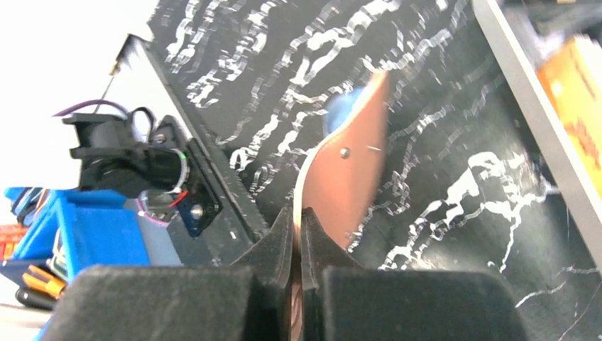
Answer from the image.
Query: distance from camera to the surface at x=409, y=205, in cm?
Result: approx. 27.4 centimeters
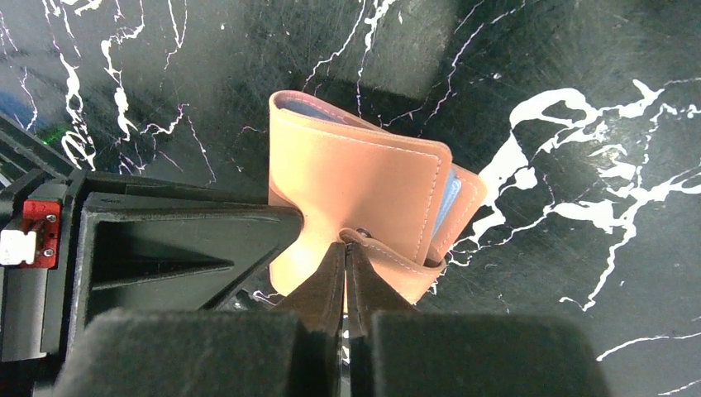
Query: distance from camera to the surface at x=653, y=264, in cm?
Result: approx. 11.8 centimeters
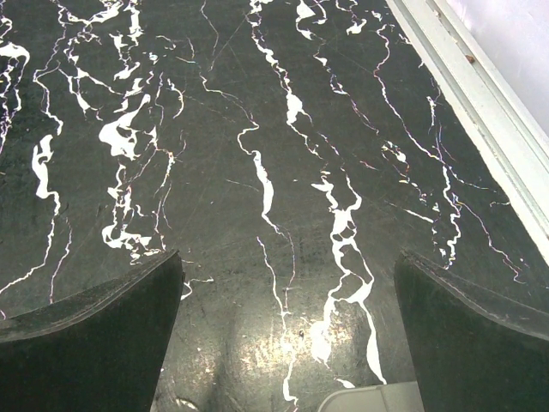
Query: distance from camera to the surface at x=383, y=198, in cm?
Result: approx. 23.4 centimeters
